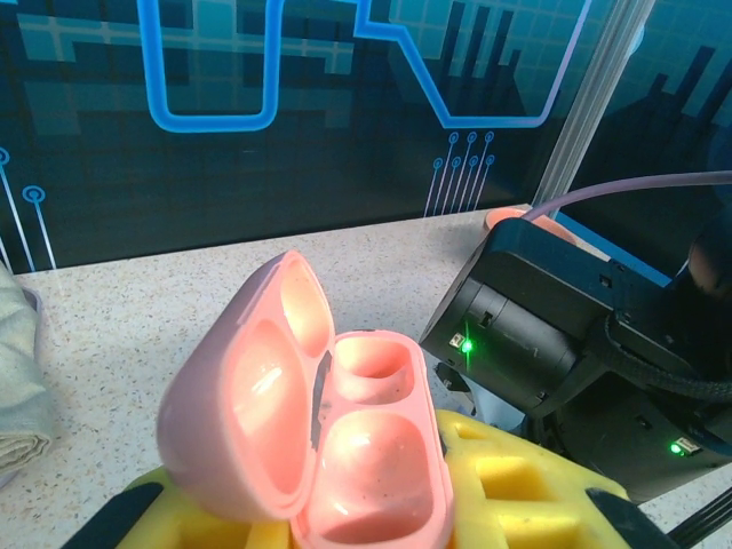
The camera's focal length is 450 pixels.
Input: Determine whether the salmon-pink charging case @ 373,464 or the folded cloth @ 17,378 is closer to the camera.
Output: the salmon-pink charging case
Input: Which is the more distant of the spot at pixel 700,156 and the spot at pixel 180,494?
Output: the spot at pixel 700,156
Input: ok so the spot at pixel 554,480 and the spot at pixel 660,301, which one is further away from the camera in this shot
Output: the spot at pixel 660,301
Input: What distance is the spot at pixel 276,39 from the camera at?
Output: 457mm
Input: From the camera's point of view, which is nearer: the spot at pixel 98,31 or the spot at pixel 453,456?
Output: the spot at pixel 453,456
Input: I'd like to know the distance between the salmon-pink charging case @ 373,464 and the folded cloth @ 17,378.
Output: 346mm
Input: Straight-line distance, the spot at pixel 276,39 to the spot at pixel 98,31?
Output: 161mm
